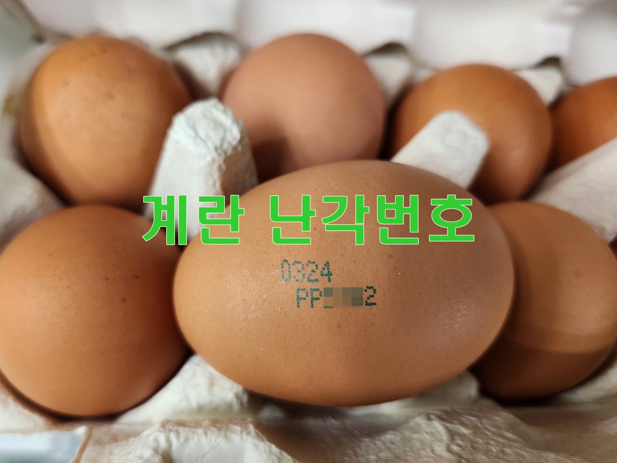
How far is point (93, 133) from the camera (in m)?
0.091
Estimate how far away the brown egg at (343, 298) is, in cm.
7.7
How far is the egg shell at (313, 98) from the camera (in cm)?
11.5
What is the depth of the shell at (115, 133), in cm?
11.3
